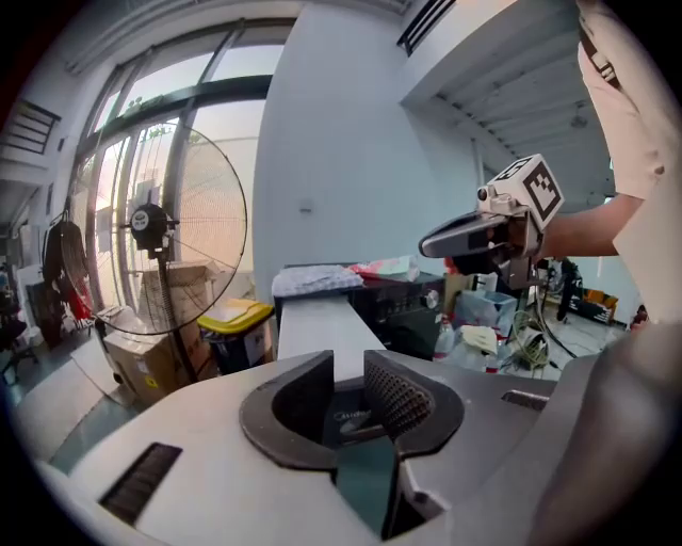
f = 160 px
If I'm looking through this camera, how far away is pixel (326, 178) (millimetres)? ~1069 millimetres
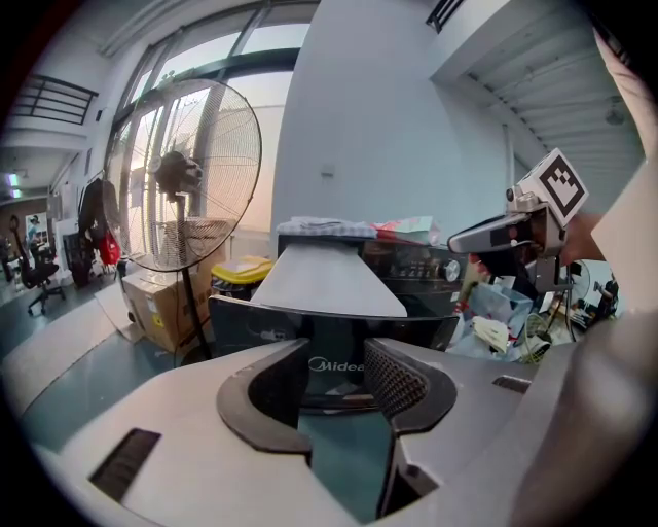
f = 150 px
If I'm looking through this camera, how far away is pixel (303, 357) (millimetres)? ~85 millimetres
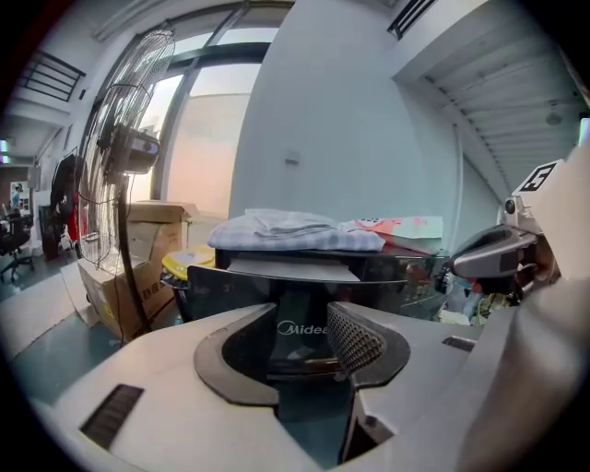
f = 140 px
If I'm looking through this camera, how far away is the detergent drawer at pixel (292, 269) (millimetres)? ~183 millimetres
